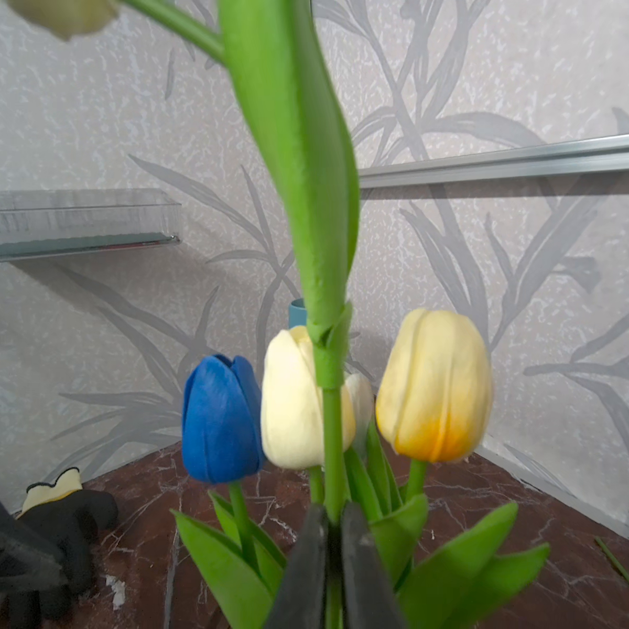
1. If the wrist camera were rolled a half turn about its viewing axis before the shot, which side of the blue tulip located at x=221, y=407 would the yellow tulip located at x=434, y=394 appear on, right or left?
left
2. In standard pixel coordinates, does the yellow tulip located at x=434, y=394 have a smaller x-coordinate than the blue tulip located at x=221, y=407?
no
